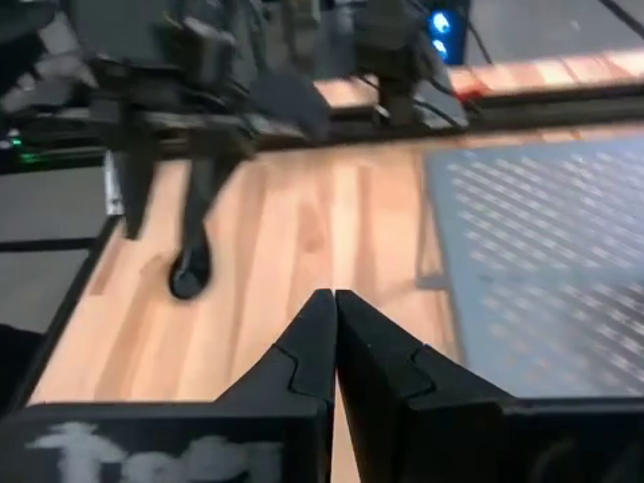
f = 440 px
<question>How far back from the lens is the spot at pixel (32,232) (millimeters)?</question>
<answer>1890 millimeters</answer>
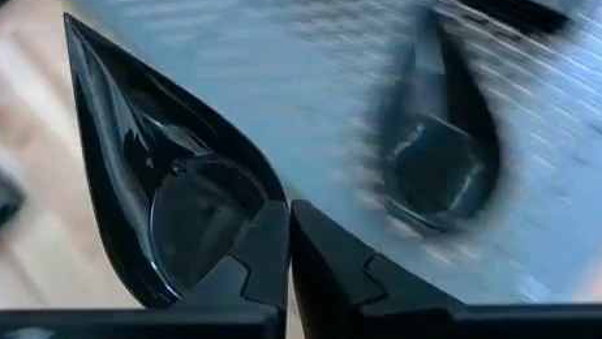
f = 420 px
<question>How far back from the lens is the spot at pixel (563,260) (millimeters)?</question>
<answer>158 millimeters</answer>
